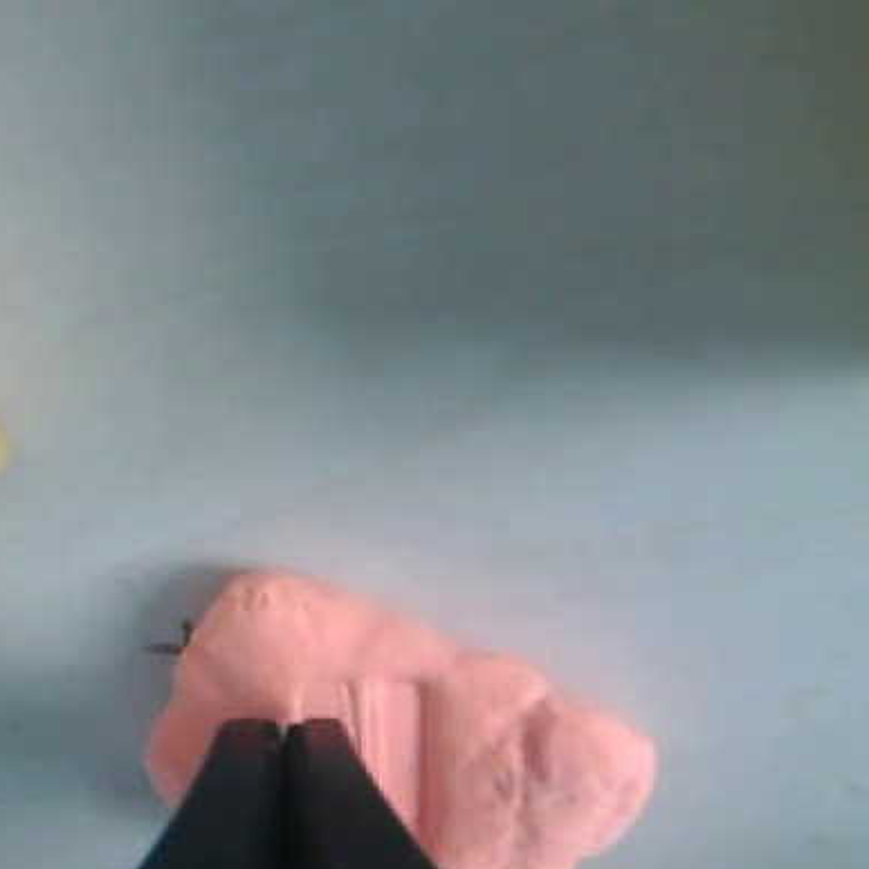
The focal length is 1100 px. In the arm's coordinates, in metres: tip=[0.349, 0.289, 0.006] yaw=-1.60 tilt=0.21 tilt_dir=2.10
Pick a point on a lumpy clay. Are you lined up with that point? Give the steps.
Lumpy clay: pixel (501, 762)
Spot straight below the gripper: (320, 661)
Error right in the image ≈ 0.023 m
Error up in the image ≈ -0.001 m
Image right, in the arm's axes = (cos(yaw), sin(yaw)) = (cos(-1.60), sin(-1.60)) = (-0.029, -1.000)
Image up, in the arm's axes = (-sin(yaw), cos(yaw)) = (1.000, -0.029)
Move = error right × image right + error up × image up = 0.023 × (-0.029, -1.000) + (-0.001) × (1.000, -0.029) = (-0.002, -0.023) m
Goal = tip + move = (0.349, 0.289) + (-0.002, -0.023) = (0.347, 0.266) m
Length of the move = √((-0.002)² + (-0.023)²) = 0.023 m
Lined up (within 0.02 m)? 0.023 ≥ 0.02, so no
